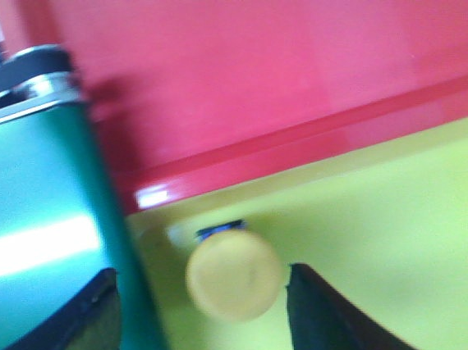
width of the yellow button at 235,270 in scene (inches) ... 1.5
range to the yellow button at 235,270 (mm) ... 162
